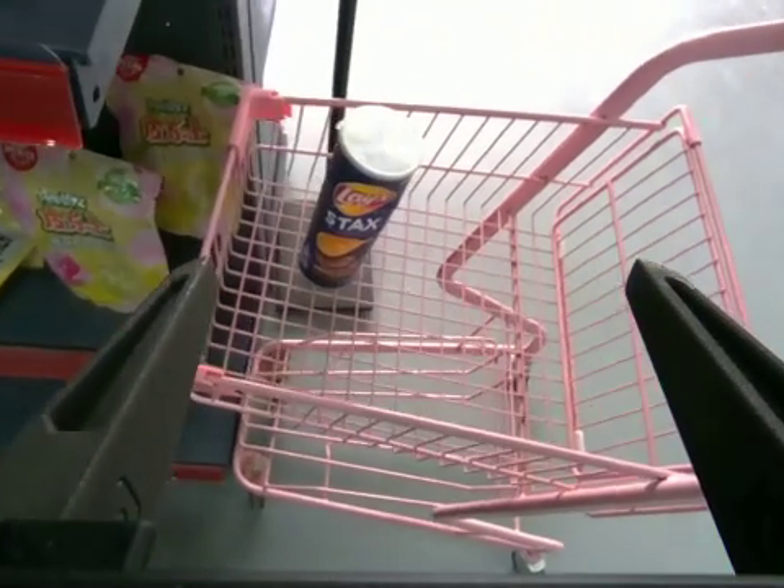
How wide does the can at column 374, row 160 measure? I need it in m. 0.064 m
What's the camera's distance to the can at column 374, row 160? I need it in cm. 41.0 cm
